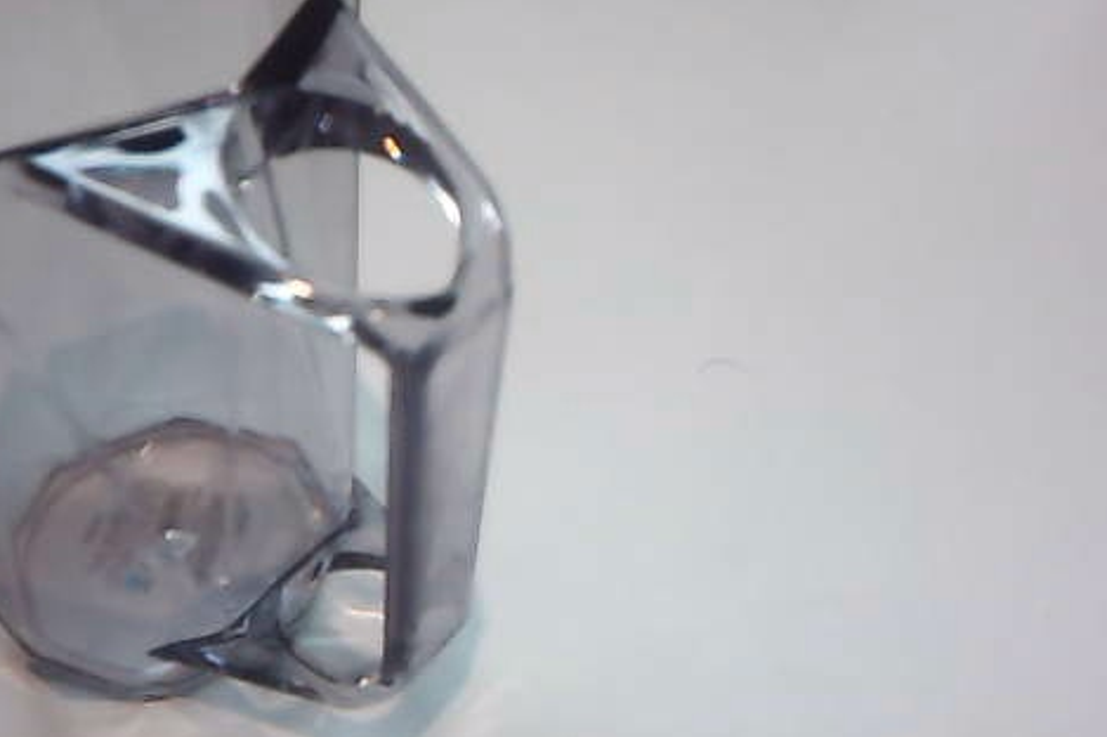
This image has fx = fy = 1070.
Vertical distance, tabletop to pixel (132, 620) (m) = 0.02
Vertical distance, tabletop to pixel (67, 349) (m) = 0.07
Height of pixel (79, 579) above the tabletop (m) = 0.03
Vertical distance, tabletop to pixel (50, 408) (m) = 0.06
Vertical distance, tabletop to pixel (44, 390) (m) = 0.07
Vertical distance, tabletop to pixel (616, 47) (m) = 0.00
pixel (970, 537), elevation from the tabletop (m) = 0.00
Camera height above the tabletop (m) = 0.15
